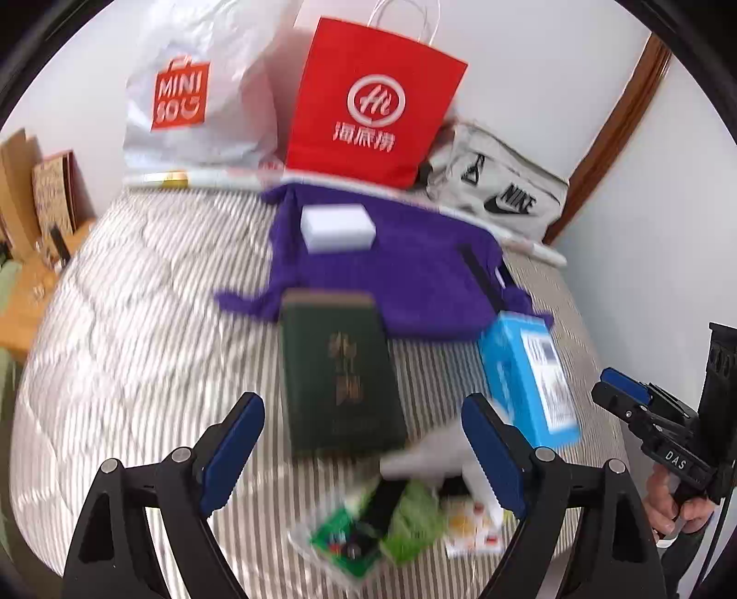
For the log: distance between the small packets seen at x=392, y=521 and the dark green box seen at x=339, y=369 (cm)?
My estimate is 12.0 centimetres.
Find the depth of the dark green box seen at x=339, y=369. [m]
Maybe 0.187 metres.
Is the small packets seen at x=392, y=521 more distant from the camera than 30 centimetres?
no
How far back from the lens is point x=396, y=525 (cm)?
Its depth is about 16.5 centimetres.
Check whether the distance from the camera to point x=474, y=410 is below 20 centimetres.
yes
